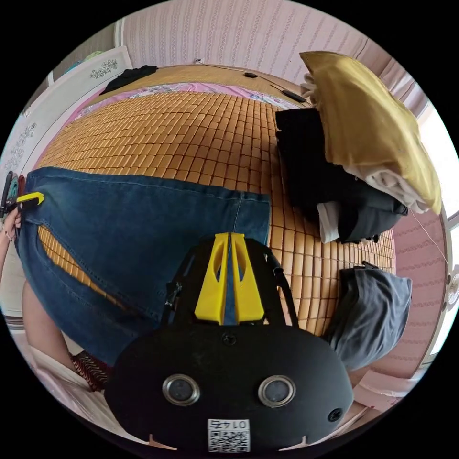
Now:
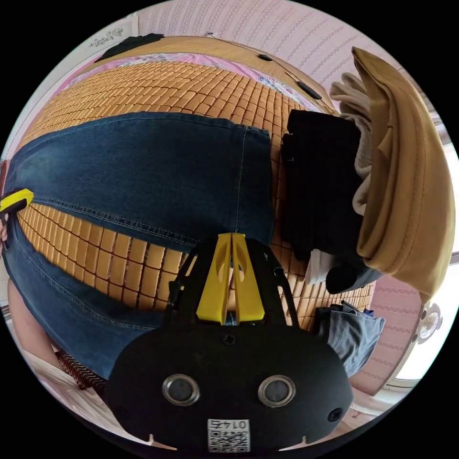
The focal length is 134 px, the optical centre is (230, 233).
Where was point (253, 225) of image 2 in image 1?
[267, 196]
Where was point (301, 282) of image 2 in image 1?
[318, 243]
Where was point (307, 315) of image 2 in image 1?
[333, 277]
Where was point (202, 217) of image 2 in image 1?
[227, 193]
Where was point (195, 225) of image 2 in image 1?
[223, 198]
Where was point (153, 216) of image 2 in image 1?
[191, 195]
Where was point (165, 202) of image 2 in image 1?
[199, 185]
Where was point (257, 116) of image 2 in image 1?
[255, 125]
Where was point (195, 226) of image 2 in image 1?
[224, 199]
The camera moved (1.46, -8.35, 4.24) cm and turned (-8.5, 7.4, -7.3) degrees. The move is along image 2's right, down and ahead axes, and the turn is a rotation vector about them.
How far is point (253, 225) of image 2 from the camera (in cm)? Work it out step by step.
Match in image 1: (267, 196)
Lens distortion: small
Without the rotation = (267, 196) rotated by (8.5, -7.4, 7.3) degrees = (256, 179)
Parallax in y = 179 - 225 = -46 px
Pixels from centre = 179 - 233 = -54 px
Depth = (focal length · move down - pixels from centre · move ahead) / parallax = (134 · (-8.35) - (-54) · 4.24) / (-46) = (-1118.9 - (-228.96)) / (-46) = -889.94 / (-46) = 19.3 cm
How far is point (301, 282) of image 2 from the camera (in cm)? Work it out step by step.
Match in image 1: (318, 243)
Lens distortion: too large to triangulate
Depth by eye ≈ 20.9 cm
